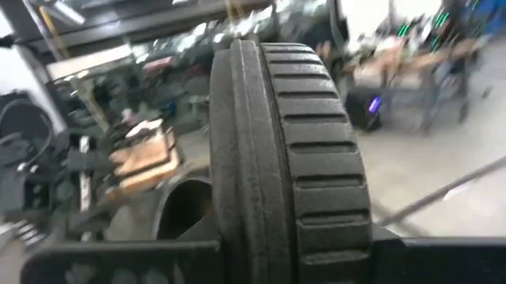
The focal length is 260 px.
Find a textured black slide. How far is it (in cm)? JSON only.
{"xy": [292, 204], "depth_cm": 6.0}
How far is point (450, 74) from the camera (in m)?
2.90
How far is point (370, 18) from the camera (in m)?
3.66
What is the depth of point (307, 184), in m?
0.06
